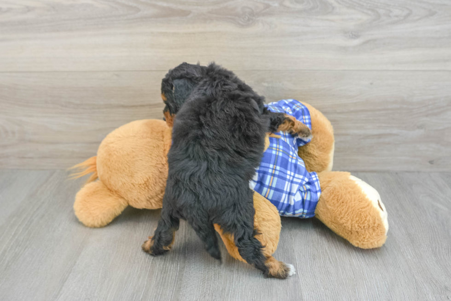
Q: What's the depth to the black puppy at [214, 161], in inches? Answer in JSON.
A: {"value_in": 19.2}
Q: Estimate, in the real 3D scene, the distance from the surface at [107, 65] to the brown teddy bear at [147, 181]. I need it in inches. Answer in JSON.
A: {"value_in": 9.5}
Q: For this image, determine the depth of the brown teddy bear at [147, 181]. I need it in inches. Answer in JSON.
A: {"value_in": 24.2}
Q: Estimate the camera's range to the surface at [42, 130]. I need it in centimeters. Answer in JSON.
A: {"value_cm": 77.6}
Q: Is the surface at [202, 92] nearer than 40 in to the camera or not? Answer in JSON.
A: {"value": true}
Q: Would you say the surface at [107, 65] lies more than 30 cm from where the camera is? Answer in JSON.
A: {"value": true}
